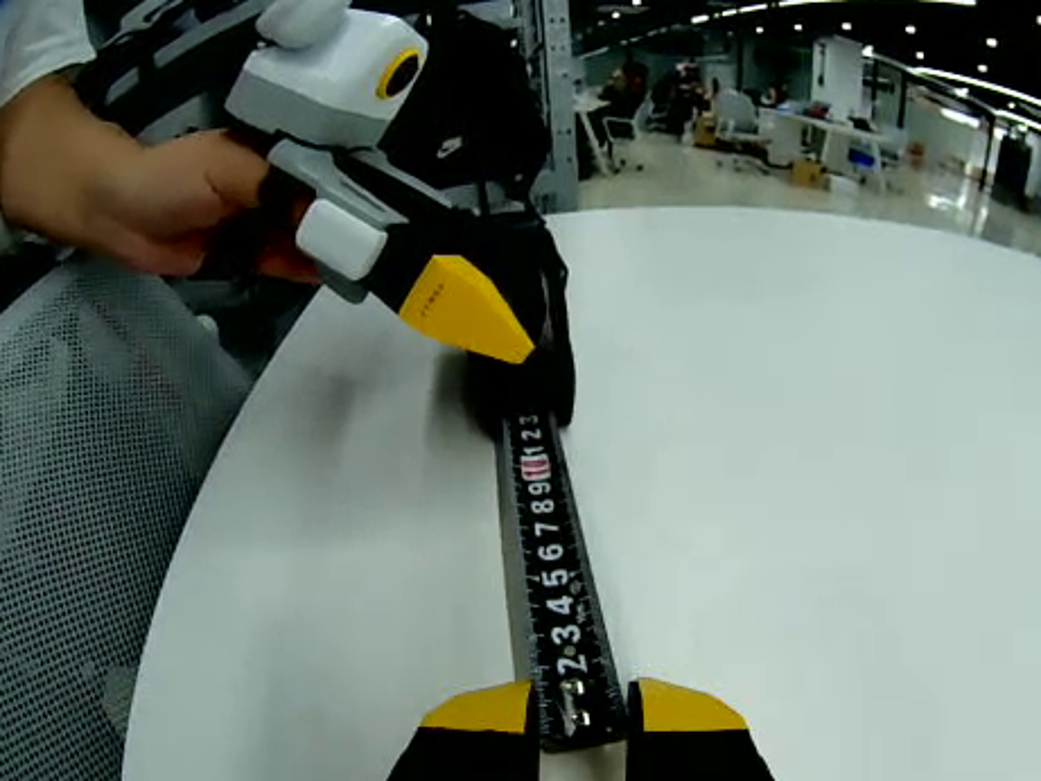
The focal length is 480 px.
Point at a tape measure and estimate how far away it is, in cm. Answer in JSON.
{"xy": [558, 619], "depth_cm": 12.2}
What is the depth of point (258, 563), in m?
0.174
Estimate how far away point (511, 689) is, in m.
0.094
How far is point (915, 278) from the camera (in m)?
0.391
